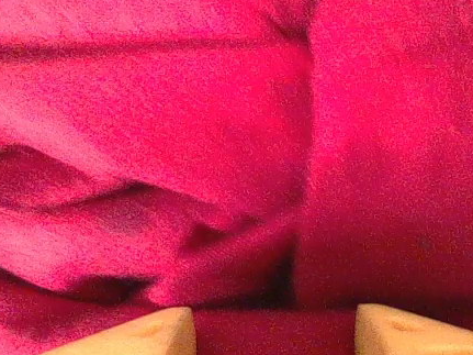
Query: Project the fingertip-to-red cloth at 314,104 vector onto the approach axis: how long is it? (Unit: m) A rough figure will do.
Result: 0.02 metres.
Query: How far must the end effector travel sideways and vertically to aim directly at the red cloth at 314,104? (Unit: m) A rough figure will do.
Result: 0.01 metres to the right; 0.04 metres up.
